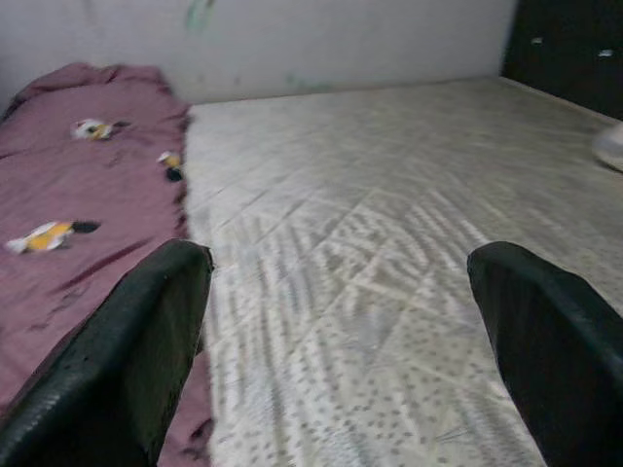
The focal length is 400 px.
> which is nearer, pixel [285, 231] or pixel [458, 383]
pixel [458, 383]
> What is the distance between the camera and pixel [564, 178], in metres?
0.870 m
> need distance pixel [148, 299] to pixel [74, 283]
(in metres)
0.611 m
